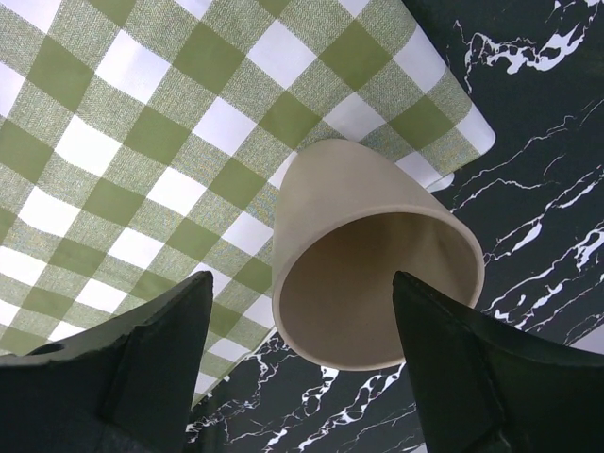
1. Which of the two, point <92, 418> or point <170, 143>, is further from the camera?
Point <170, 143>.
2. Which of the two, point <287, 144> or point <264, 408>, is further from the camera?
Point <264, 408>.
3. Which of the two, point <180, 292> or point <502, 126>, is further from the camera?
Point <502, 126>.
